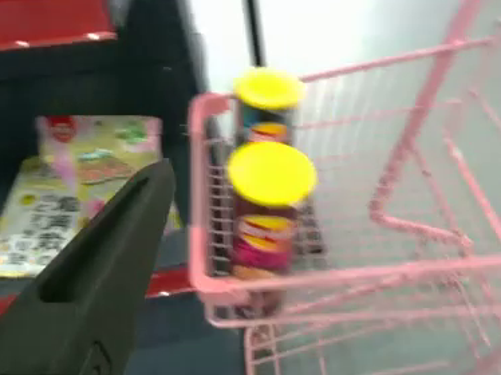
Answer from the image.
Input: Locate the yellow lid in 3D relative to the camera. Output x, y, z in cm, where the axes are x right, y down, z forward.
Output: (-2.9, -2.0, 35.8)
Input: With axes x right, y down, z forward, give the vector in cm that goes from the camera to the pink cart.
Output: (20.5, 34.1, 104.7)
